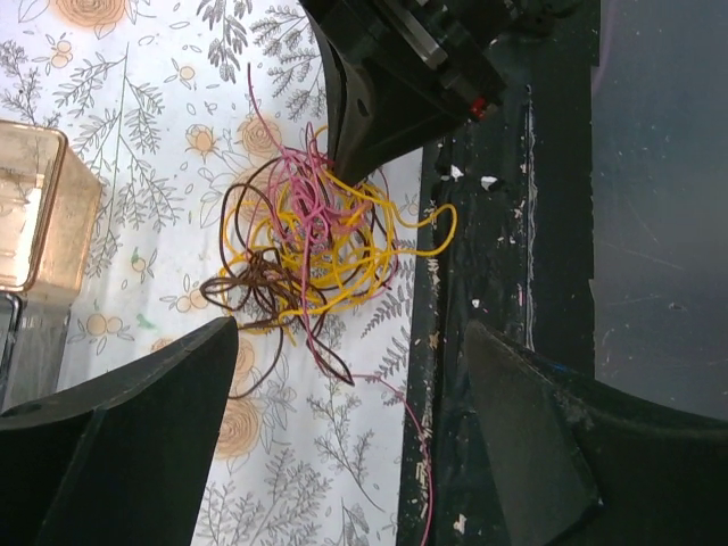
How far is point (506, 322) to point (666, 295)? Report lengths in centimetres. ~14.1 centimetres
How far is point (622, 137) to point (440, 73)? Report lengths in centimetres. ~26.8 centimetres
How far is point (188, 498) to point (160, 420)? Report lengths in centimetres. ~3.0 centimetres
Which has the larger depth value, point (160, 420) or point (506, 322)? point (506, 322)
